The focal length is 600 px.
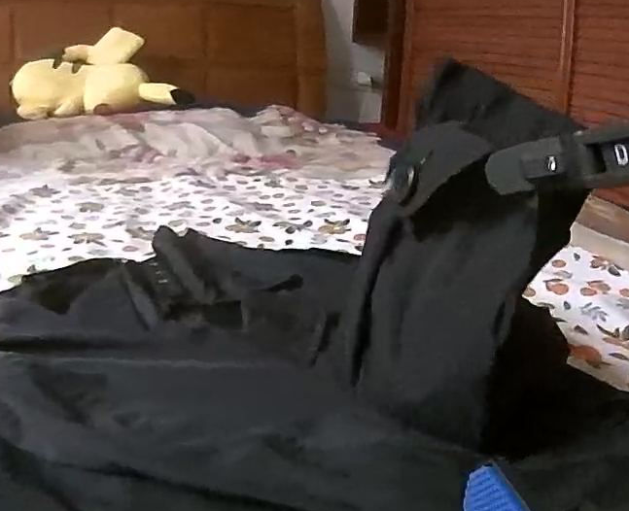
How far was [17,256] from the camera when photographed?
0.628 metres

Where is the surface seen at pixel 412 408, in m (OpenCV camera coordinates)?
(0.057, 0.085, 0.328)

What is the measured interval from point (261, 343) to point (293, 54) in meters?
1.773

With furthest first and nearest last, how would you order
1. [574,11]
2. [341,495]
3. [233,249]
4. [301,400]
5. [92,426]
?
[574,11], [233,249], [301,400], [92,426], [341,495]

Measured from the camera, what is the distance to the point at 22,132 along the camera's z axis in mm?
1434

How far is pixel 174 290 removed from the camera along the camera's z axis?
53.9cm

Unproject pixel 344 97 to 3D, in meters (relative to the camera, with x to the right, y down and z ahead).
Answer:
(0.128, -0.619, 2.297)

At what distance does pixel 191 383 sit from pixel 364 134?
147.2 cm

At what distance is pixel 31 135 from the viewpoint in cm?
142.5

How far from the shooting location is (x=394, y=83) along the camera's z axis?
73.61 inches

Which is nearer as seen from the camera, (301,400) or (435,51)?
(301,400)

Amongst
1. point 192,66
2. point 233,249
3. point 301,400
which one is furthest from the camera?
point 192,66

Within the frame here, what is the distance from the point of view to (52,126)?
1476mm

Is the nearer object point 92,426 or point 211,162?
point 92,426

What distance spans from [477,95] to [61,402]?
0.972 feet

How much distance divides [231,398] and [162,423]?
54 mm

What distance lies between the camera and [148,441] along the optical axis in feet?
1.052

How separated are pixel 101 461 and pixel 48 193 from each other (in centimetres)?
75.7

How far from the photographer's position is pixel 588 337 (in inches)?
22.12

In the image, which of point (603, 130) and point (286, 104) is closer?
point (603, 130)

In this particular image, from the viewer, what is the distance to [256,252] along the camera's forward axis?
2.094 feet

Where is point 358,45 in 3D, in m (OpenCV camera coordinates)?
(0.190, -0.829, 2.264)

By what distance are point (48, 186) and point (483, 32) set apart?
1159mm
